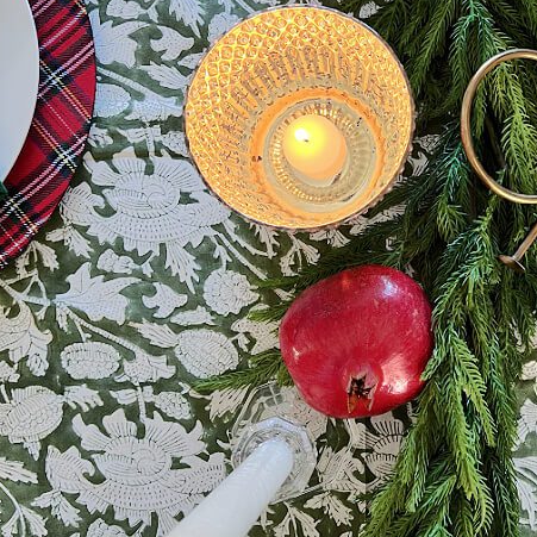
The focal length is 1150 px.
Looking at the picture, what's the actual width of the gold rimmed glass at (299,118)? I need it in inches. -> 5.2 inches.
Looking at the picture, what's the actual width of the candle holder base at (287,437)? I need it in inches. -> 2.1 inches.
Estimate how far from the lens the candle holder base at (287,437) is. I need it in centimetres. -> 75.7 centimetres.
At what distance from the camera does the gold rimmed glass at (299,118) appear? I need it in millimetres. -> 711 millimetres.
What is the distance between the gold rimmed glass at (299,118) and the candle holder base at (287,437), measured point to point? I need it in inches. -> 8.3 inches.
